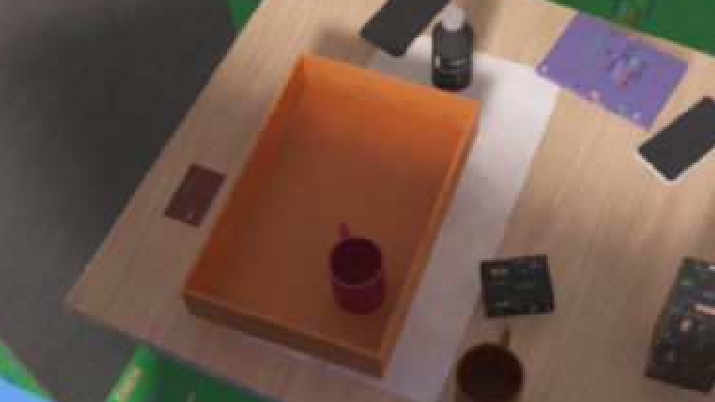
Q1. Work out how far the spot at x=385, y=381 is from the camera's viewpoint.
A1. Roughly 1.37 m from the viewpoint.

Q2. Work out how far the phone at x=689, y=139 is from the camera's viewpoint.
A2. I'd say 1.50 m.

Q3. Taking depth into account, what's the distance between the book at x=612, y=70 and the card at x=195, y=195?
A3. Around 0.61 m, point to point.

Q4. Tell me the distance between the camera and the card at x=195, y=195.
A4. Looks like 1.52 m.

Q5. What depth does the camera see the book at x=612, y=70 at?
A5. 1.56 m.

